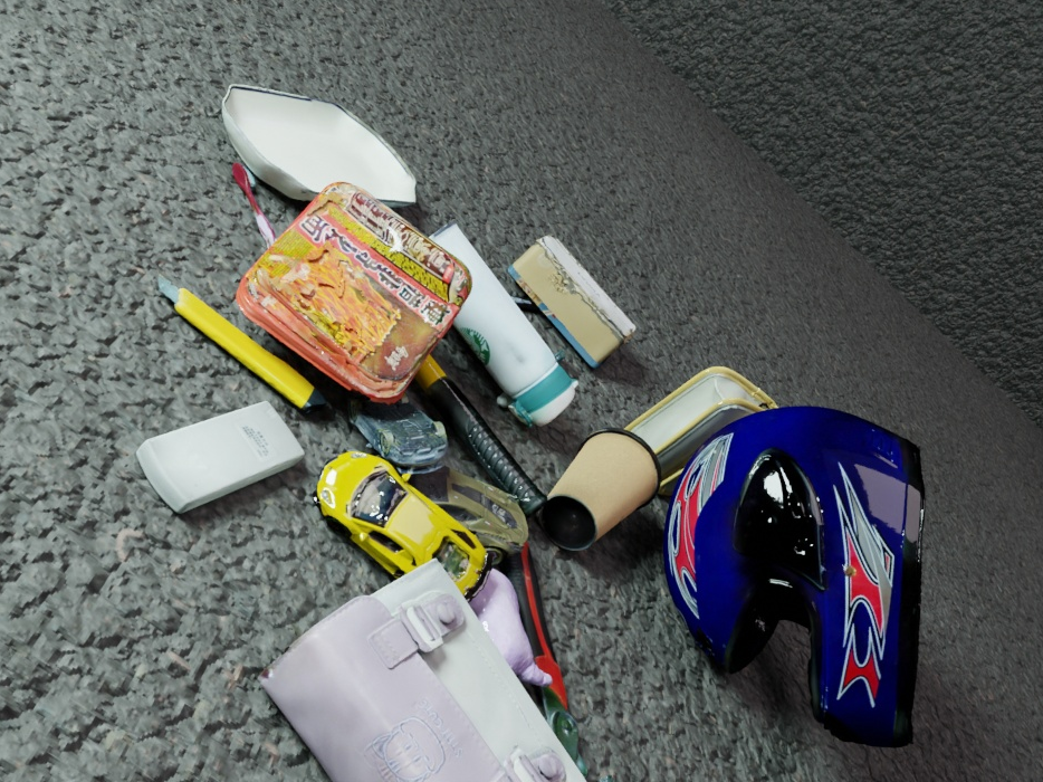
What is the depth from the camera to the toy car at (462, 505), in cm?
87.7
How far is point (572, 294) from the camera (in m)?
1.246
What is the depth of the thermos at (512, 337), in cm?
105.1
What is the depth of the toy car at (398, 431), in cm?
86.5
